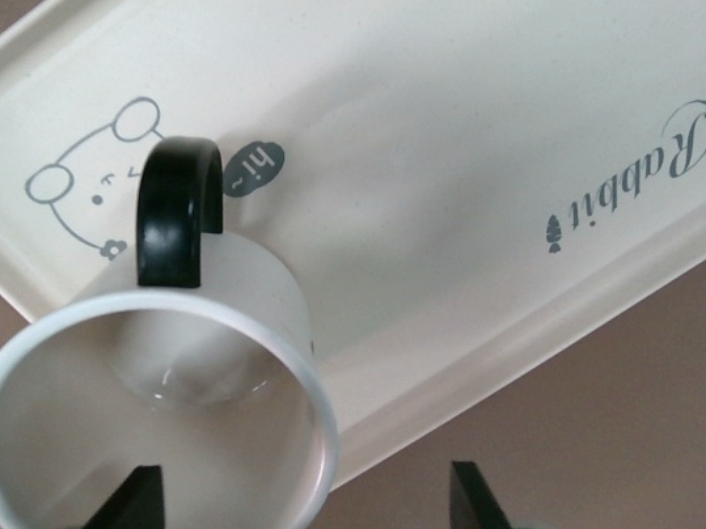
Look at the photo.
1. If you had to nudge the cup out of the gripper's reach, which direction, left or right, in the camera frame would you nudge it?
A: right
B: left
B
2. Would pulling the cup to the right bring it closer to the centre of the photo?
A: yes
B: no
A
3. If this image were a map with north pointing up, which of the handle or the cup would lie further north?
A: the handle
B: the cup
A
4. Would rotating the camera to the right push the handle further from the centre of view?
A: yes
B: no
A
